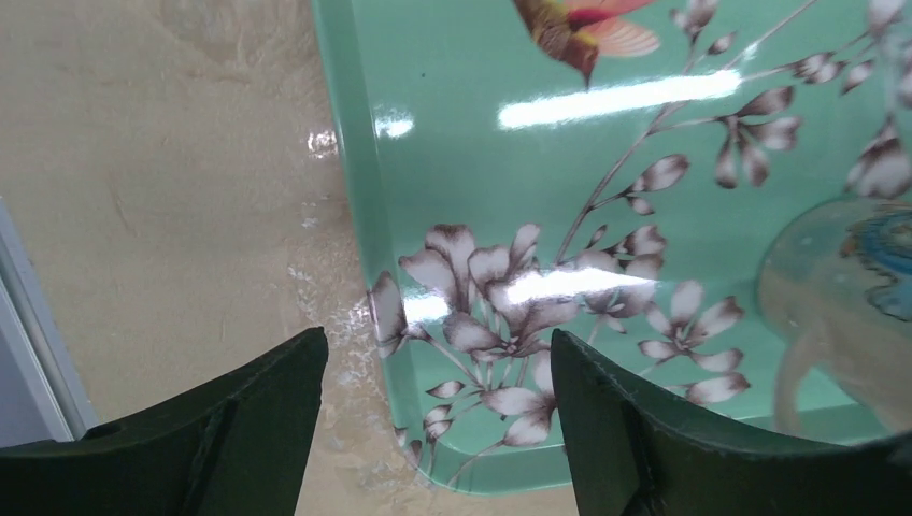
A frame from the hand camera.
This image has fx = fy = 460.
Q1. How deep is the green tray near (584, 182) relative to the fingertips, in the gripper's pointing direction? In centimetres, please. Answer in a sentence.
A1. Projected onto the approach axis, the distance from the fingertips to the green tray near (584, 182) comes to 7.3 centimetres.

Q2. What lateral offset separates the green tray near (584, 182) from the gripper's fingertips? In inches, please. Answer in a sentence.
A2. I need to move sideways to line up with the green tray near (584, 182), and the move is 2.3 inches to the right.

